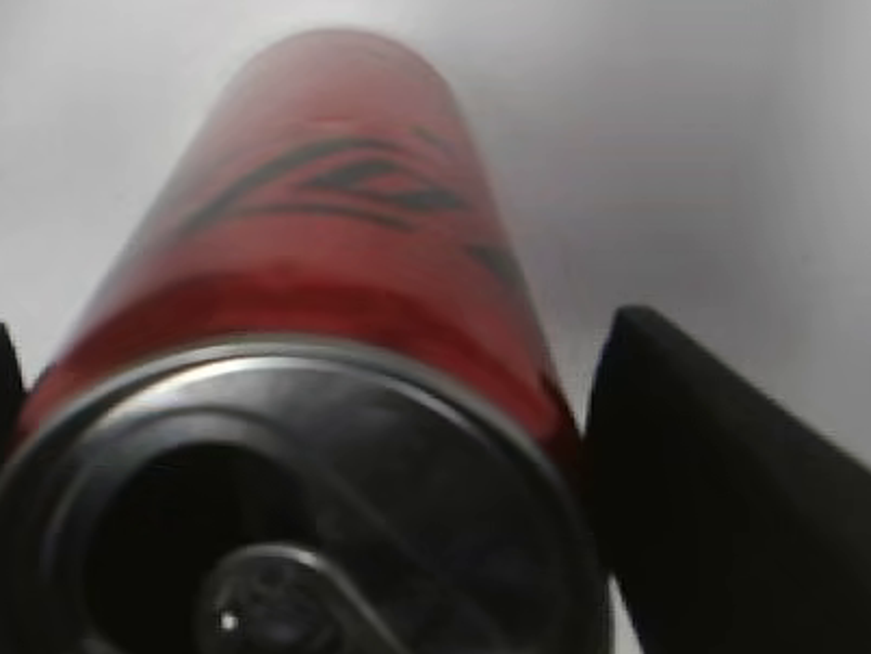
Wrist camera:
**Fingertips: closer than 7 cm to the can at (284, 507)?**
yes

